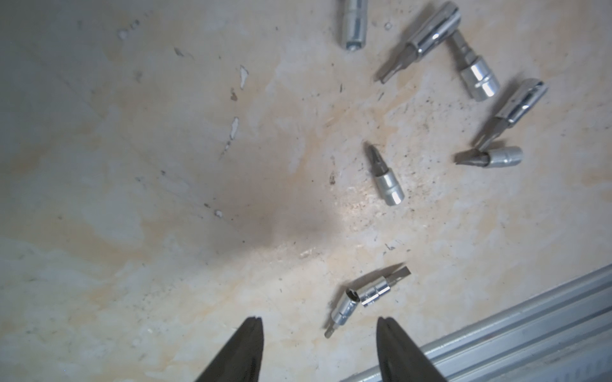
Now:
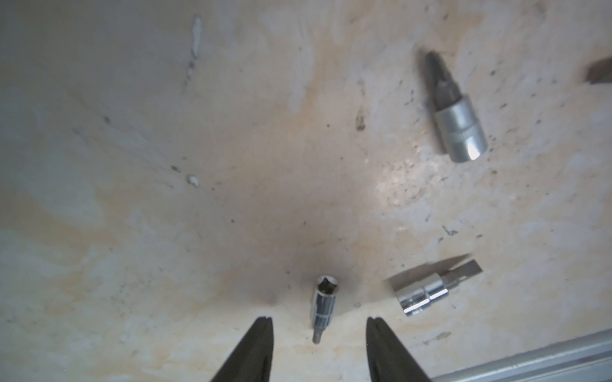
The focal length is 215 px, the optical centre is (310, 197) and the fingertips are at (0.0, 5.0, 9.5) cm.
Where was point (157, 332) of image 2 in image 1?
[168, 335]
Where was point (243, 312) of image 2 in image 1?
[243, 313]
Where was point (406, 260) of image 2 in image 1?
[363, 268]
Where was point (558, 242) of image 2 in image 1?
[456, 254]
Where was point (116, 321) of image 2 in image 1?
[133, 327]
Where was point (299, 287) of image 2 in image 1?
[288, 290]
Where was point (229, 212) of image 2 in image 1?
[241, 235]
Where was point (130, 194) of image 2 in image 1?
[169, 222]
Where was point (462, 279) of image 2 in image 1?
[398, 279]
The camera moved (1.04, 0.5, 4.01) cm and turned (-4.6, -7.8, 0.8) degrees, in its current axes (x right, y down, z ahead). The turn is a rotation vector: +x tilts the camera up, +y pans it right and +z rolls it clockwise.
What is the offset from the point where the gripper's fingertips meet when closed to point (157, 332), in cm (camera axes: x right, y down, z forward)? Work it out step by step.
Same point in image 1: (168, 335)
Lens distortion: small
Corrected for the turn = (168, 335) rotated by (4.6, 7.8, -0.8) degrees = (213, 305)
Disparity in x = 213 − 157 = 56 px
Pixels from centre = 213 − 310 = -97 px
Depth = (focal length × move right − pixels from centre × move ahead) ÷ disparity = (215 × 1.04 − (-97) × 4.01) ÷ 56 = (223.6 − (-388.97)) ÷ 56 = 612.57 ÷ 56 = 10.9 cm
Right of the camera ≈ -7.8 cm
Down from the camera ≈ 6.4 cm
From the fingertips = (right, down, depth) − fingertips = (-7.8, 6.4, 10.9) − (0.0, 5.0, 9.5) = (-7.8, 1.4, 1.4) cm
Would closing now pinch that exact spot? no
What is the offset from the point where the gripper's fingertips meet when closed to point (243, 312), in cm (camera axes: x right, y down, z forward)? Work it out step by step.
Same point in image 1: (243, 313)
Lens distortion: small
Corrected for the turn = (243, 313) rotated by (4.6, 7.8, -0.8) degrees = (277, 289)
Disparity in x = 277 − 243 = 34 px
Pixels from centre = 277 − 310 = -33 px
Depth = (focal length × move right − pixels from centre × move ahead) ÷ disparity = (215 × 1.04 − (-33) × 4.01) ÷ 34 = (223.6 − (-132.33)) ÷ 34 = 355.93 ÷ 34 = 10.5 cm
Right of the camera ≈ -3.3 cm
Down from the camera ≈ 5.3 cm
From the fingertips = (right, down, depth) − fingertips = (-3.3, 5.3, 10.5) − (0.0, 5.0, 9.5) = (-3.3, 0.3, 1.0) cm
Would closing now pinch that exact spot? maybe
